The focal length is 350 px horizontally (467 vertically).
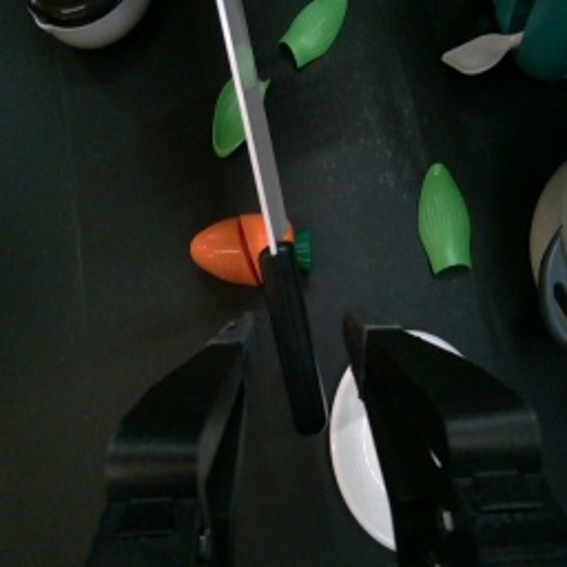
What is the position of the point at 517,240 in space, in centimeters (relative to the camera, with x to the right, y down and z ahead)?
(15.8, -2.2, 23.2)

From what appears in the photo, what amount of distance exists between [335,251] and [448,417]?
181mm

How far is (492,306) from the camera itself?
0.742 ft

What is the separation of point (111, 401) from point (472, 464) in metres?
0.26

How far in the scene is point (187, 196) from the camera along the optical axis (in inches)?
11.19

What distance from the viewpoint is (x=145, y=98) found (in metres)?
0.31

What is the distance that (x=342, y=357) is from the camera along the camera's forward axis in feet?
0.77

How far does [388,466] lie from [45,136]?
1.145ft

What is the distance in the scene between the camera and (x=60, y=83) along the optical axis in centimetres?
31.8

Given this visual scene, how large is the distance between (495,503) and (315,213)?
20.3 cm

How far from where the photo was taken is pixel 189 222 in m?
0.28

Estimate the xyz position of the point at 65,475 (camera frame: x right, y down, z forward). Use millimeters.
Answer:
(-166, 109, 263)

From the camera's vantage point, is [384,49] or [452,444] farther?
[384,49]

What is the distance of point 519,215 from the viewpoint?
234 mm

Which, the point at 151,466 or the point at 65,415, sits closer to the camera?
the point at 151,466

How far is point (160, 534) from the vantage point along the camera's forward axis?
67 mm

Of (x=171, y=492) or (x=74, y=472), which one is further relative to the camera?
(x=74, y=472)

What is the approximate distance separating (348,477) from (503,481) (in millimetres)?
165

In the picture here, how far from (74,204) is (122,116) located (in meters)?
0.07

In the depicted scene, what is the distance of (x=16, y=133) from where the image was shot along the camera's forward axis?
312mm

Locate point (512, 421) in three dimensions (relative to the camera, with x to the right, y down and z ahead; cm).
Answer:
(4.8, 2.2, 7.2)
